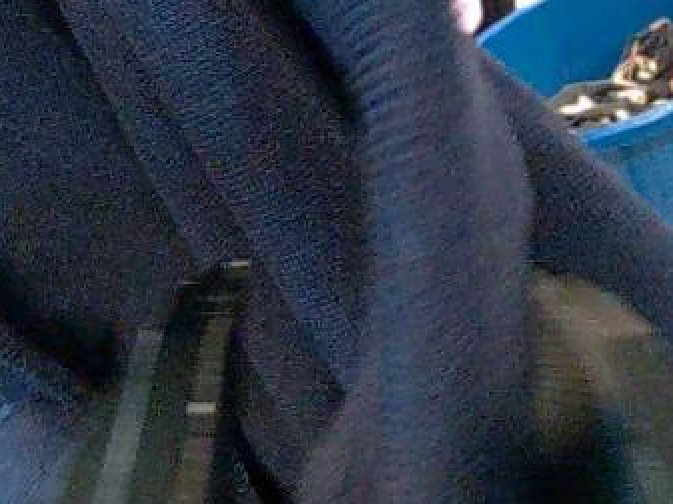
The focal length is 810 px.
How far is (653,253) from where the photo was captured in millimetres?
109

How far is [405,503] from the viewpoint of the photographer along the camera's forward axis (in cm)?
7.9

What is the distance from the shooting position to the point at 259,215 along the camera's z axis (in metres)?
0.093

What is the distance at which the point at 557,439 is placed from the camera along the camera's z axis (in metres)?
0.079

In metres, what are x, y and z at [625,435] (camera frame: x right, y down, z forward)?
(0.025, 0.016, 0.072)

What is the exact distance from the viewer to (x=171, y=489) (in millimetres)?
70

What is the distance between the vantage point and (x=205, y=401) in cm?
7.6

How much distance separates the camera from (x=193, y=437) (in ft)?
0.241

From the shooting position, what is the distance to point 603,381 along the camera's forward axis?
0.075 metres

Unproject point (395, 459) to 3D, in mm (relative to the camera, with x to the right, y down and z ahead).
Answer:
(5, 19, 77)

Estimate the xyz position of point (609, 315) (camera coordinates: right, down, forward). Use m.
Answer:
(0.026, 0.006, 0.079)

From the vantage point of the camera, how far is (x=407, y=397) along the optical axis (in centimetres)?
7.3
